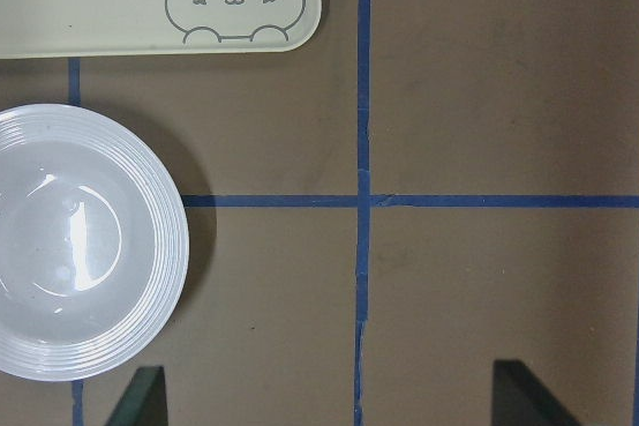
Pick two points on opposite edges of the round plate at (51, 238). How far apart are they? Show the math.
Real size ≈ 22.5 cm
Opposite edges: (51, 104), (51, 381)
Size in pixels = 381 - 104 = 277 px
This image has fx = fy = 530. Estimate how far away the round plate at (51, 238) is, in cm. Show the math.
Depth = focal length · real size / size in pixels = 530 · 22.5 / 277 = 43.1 cm
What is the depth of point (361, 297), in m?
0.453
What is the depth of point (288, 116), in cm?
44.6
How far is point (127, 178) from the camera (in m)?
0.425
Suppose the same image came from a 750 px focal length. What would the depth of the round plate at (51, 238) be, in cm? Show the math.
Depth = focal length · real size / size in pixels = 750 · 22.5 / 277 = 60.9 cm
